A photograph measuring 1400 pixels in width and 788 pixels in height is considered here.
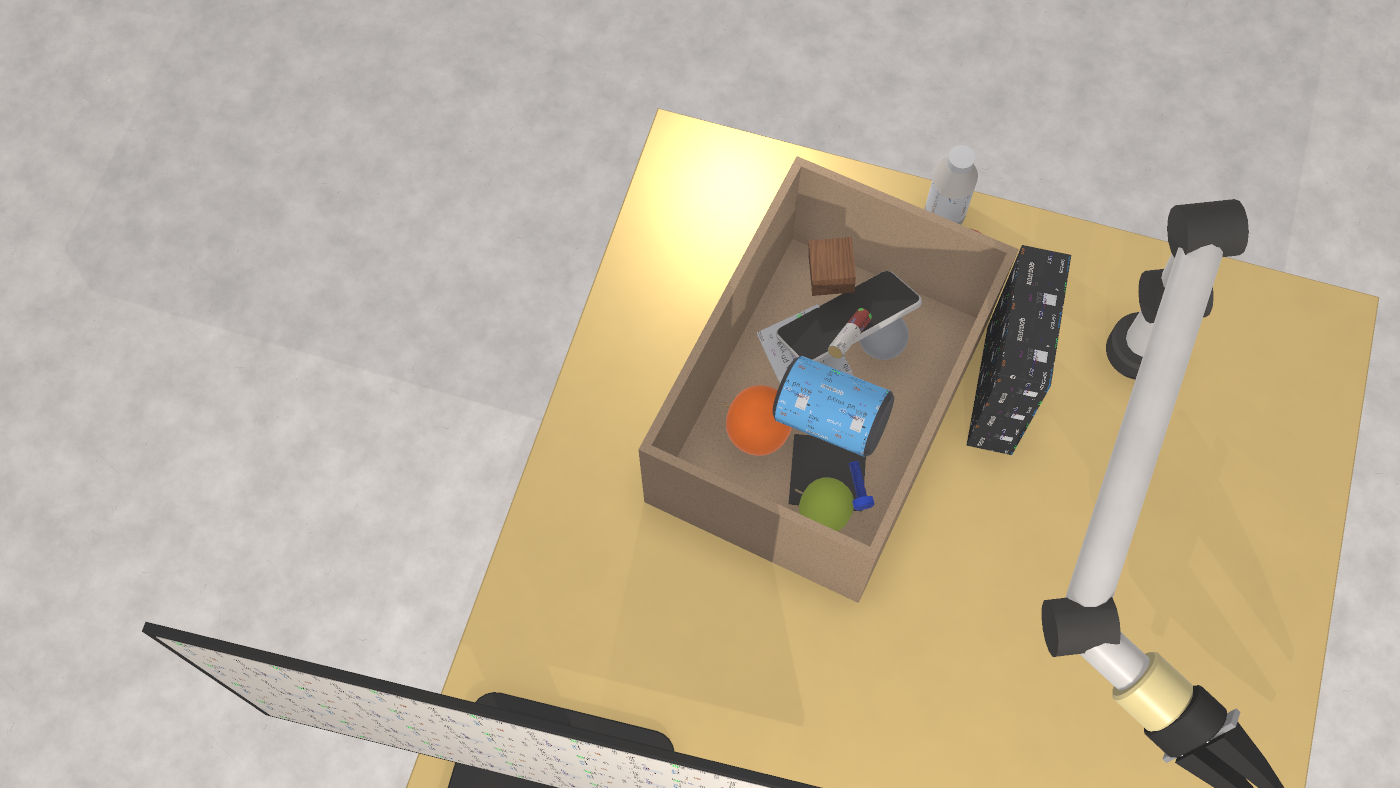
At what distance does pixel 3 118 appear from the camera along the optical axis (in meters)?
2.780

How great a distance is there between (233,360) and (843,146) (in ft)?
3.769

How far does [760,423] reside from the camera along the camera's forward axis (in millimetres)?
1626

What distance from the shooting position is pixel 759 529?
1.562 m

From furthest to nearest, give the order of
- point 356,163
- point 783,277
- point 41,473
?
point 356,163, point 41,473, point 783,277

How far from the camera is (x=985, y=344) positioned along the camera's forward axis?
1.729 meters

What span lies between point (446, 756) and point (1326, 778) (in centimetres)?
152.0

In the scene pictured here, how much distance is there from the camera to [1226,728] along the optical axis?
4.673 feet

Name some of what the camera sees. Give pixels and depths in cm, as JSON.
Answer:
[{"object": "ball", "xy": [887, 341], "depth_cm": 168.8}, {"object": "bottle", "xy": [953, 185], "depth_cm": 171.2}]

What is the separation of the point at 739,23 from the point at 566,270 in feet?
1.999

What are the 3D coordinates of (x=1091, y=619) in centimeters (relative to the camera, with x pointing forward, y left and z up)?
(143.3, -37.3, -21.5)

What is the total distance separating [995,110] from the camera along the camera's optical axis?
109.65 inches

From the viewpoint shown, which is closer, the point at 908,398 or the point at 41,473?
the point at 908,398

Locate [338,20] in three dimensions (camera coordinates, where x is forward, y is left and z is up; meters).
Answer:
(2.862, 0.687, 0.710)

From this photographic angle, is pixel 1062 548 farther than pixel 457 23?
No

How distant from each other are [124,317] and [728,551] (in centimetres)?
145.5

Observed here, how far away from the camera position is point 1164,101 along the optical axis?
9.161ft

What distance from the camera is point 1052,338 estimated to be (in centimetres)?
152.3
